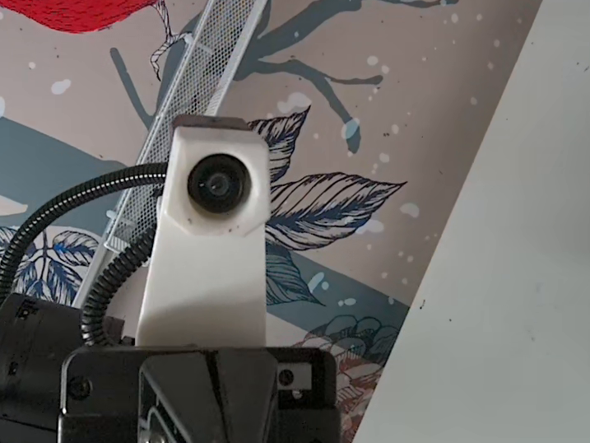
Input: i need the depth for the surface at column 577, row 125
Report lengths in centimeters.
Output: 57 cm
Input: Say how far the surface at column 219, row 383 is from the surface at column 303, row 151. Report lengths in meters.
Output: 0.57 m
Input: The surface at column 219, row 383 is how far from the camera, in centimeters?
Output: 17 cm
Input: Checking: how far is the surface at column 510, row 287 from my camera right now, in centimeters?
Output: 55 cm
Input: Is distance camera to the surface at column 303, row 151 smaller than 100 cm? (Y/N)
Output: Y
